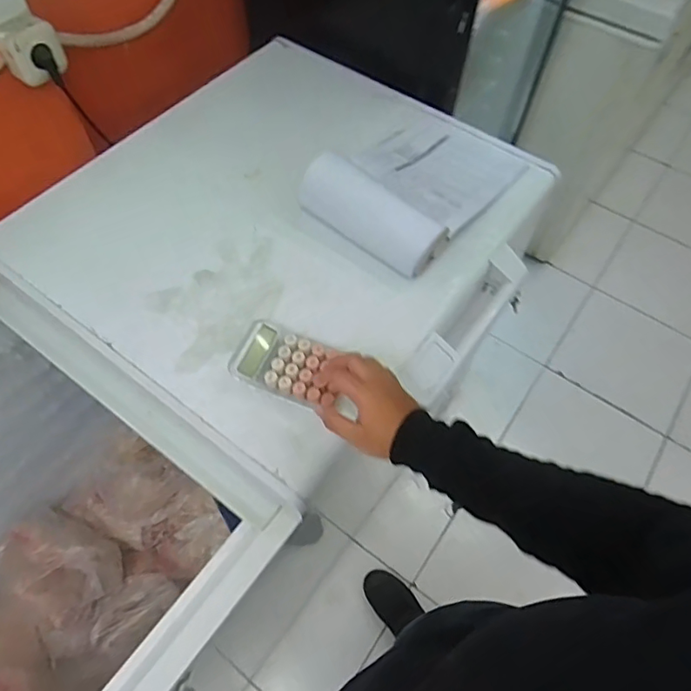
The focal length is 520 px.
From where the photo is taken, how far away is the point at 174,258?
792mm

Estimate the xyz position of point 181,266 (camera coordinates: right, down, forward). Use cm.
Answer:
(-24.5, -11.8, 77.8)

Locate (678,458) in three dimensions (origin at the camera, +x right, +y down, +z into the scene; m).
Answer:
(0.986, 0.334, 1.542)

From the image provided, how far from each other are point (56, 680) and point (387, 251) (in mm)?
1101

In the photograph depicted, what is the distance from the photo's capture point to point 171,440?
2.251ft

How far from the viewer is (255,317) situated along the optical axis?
0.76 m

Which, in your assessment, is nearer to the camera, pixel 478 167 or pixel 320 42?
pixel 478 167

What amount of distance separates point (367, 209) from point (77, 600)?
0.91m

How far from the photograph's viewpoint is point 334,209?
2.572 ft

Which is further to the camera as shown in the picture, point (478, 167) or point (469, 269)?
point (478, 167)

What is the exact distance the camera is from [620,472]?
1.60 m

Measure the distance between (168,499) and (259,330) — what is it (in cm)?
68.9

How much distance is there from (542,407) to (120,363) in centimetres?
137.3

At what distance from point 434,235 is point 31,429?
0.86 meters

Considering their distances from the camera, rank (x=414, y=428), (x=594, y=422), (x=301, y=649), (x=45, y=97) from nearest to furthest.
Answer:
(x=414, y=428)
(x=45, y=97)
(x=301, y=649)
(x=594, y=422)

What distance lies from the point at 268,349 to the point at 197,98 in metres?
0.58

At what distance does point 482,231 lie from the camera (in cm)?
80.1

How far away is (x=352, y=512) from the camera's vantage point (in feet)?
4.55

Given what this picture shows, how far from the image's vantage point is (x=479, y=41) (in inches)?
53.61

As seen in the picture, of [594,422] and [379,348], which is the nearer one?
[379,348]

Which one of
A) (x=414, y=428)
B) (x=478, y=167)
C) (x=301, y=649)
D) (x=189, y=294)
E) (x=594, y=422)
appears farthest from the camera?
(x=594, y=422)

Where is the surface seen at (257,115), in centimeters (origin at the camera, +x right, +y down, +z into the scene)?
(-16.2, -42.3, 95.6)

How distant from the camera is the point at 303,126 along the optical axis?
36.91 inches
